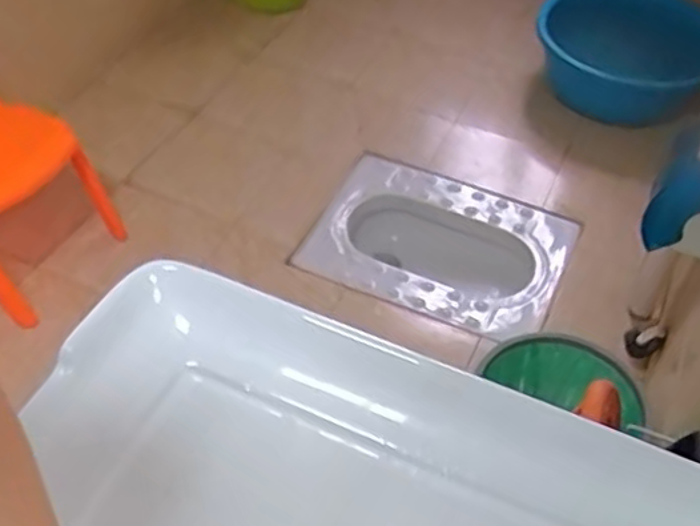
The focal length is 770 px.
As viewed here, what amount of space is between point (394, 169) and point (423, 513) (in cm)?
147.4

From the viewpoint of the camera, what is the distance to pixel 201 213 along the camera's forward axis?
1.79 m

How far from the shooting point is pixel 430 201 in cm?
184.0

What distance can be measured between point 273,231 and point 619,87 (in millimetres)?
904

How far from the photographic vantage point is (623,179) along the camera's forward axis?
1905 millimetres

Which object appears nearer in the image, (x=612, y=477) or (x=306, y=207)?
(x=612, y=477)

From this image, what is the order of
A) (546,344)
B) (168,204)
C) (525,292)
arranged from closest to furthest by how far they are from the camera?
(546,344)
(525,292)
(168,204)

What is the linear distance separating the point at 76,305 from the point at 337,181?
2.355 feet

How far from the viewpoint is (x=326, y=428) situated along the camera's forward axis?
0.49 m

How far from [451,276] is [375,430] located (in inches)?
50.79

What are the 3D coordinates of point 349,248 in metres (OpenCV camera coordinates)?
(0.000, -0.031, 1.734)

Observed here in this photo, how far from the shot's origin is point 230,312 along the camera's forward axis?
515mm

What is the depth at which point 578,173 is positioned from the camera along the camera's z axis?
6.196ft

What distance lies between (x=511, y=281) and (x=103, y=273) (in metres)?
0.88

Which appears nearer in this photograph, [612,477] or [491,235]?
[612,477]

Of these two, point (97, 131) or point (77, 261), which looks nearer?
point (77, 261)

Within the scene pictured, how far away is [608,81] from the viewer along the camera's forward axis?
1849mm

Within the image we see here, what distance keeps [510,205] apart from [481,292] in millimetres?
259

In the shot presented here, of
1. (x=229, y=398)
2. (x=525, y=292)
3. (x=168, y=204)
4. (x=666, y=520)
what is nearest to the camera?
(x=666, y=520)

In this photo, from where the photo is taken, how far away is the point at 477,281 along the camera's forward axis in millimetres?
1686

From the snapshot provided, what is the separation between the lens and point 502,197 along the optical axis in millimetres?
1792

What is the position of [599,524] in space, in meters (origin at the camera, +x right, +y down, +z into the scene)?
(0.148, 0.154, 0.440)

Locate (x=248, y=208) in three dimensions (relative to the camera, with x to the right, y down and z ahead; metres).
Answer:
(-0.235, -0.124, 1.796)
